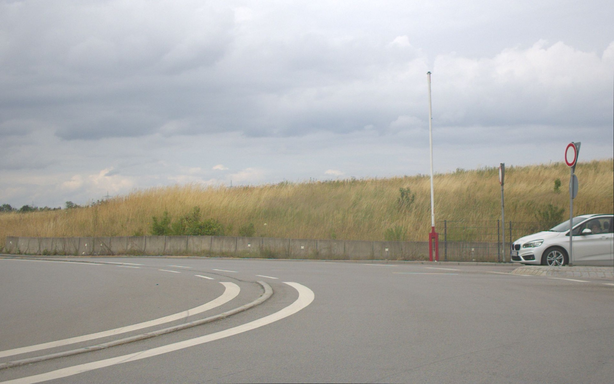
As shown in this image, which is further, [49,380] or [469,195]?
[469,195]

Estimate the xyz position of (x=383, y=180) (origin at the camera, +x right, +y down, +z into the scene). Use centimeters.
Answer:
(388, -38, 5418)

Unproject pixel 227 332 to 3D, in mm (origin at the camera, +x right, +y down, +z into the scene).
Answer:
(-899, 1662, 12765)

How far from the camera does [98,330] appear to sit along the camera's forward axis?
1285 centimetres

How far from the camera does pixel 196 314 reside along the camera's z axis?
1494 centimetres

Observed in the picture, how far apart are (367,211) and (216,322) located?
102 ft

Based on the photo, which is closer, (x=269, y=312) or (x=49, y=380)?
(x=49, y=380)

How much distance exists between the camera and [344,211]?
4513 centimetres

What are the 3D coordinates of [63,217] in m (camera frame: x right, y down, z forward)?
(-12.01, 1.44, 54.48)

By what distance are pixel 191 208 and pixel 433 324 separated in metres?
34.5

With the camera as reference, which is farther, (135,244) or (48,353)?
(135,244)

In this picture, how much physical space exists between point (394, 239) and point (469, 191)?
10379 millimetres

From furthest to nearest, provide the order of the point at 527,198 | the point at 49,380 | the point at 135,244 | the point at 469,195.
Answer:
the point at 469,195, the point at 527,198, the point at 135,244, the point at 49,380

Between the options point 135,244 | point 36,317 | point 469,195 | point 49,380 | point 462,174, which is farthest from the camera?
point 462,174

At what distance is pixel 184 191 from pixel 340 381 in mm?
42805

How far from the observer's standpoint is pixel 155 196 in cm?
5623

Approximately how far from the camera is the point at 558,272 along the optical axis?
26.2 m

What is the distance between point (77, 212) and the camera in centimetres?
5470

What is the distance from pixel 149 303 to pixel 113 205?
36.1m

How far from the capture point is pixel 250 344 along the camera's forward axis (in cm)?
1166

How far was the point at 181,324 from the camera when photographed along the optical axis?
44.5ft

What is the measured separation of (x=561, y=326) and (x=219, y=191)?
3752 centimetres

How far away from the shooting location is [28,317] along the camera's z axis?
14244mm
